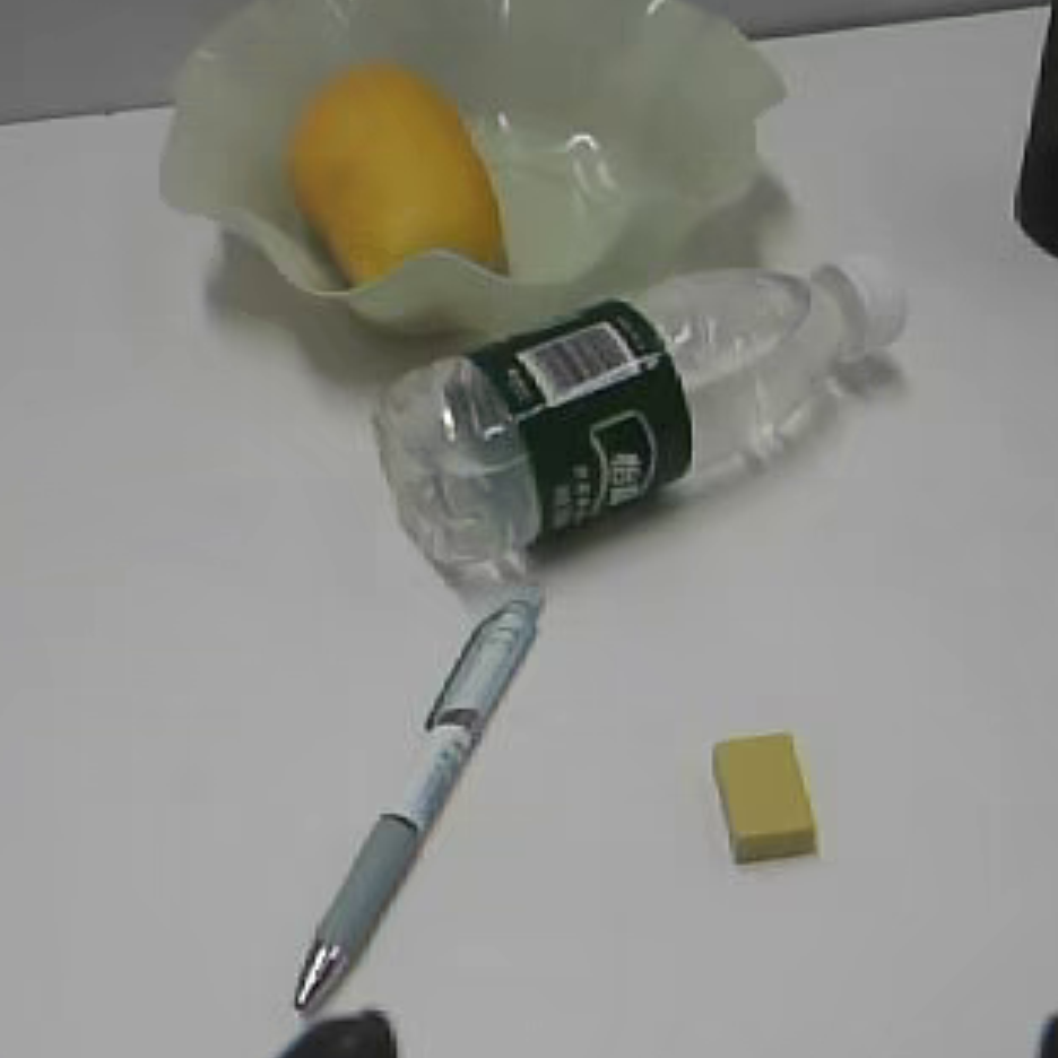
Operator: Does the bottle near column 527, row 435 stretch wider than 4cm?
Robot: Yes
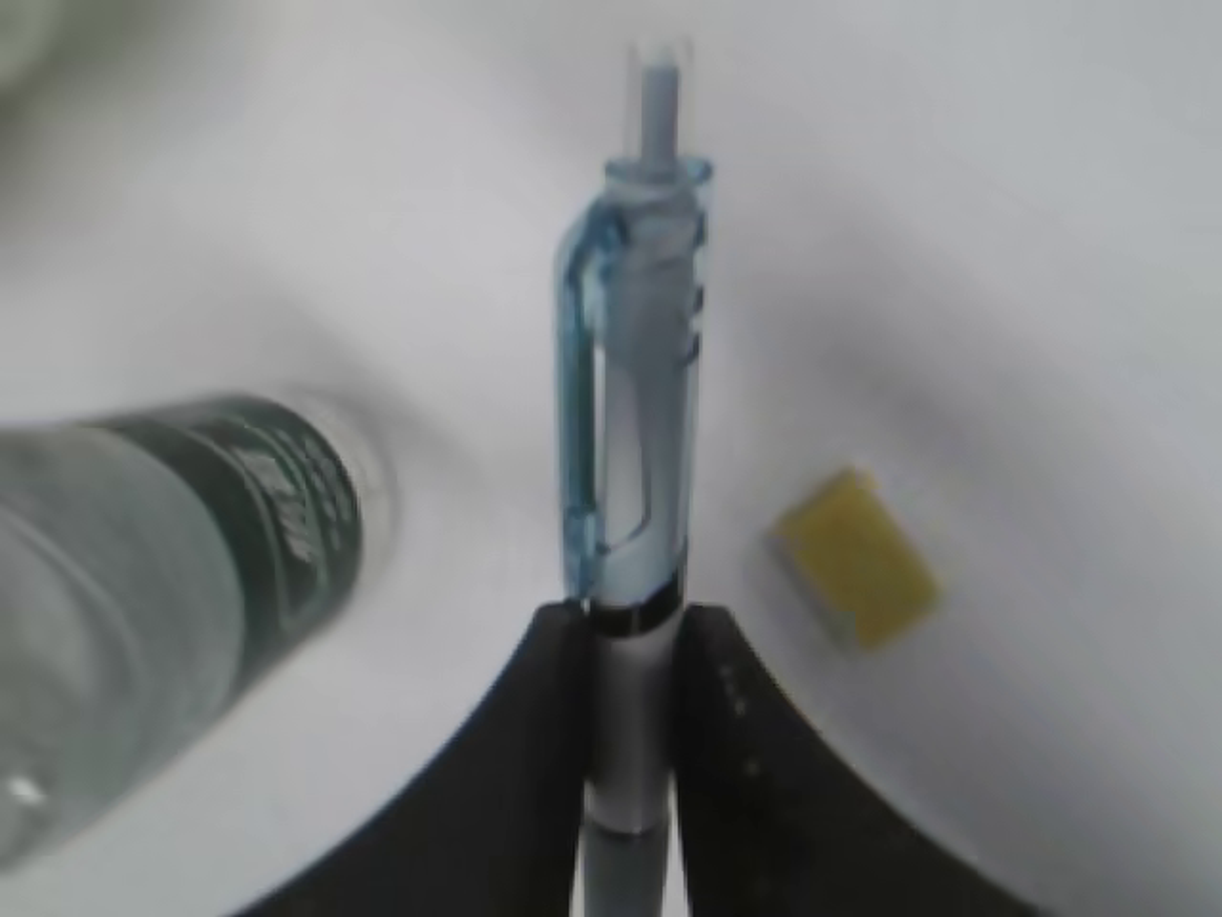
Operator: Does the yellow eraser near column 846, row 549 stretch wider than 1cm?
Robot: Yes
